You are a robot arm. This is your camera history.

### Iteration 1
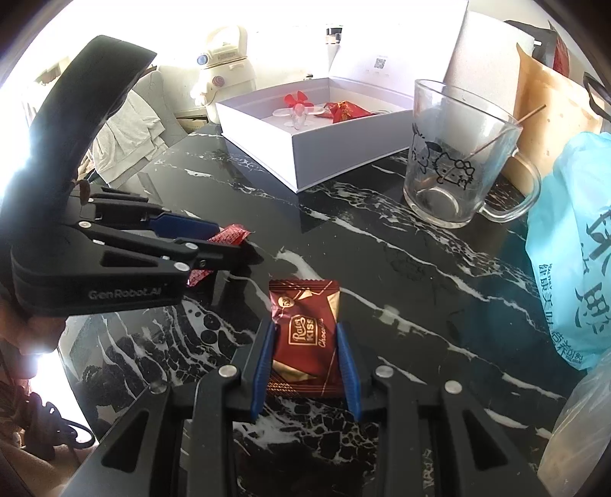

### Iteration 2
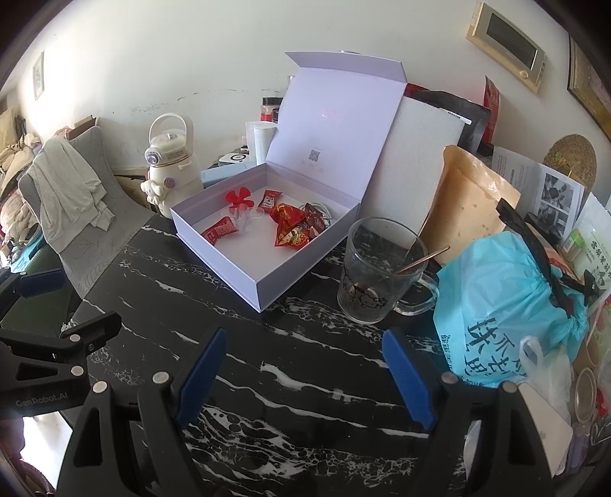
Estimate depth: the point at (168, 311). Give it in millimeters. 276
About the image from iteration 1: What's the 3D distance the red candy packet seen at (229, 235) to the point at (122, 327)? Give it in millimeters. 119
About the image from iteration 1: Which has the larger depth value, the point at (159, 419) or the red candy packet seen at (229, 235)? red candy packet seen at (229, 235)
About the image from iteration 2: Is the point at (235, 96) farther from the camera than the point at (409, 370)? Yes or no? Yes.
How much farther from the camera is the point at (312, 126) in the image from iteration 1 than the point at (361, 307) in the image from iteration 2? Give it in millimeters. 47
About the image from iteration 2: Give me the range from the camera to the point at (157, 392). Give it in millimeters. 59
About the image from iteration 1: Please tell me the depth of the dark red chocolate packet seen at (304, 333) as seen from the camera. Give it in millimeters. 112
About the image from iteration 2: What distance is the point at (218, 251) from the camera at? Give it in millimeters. 274
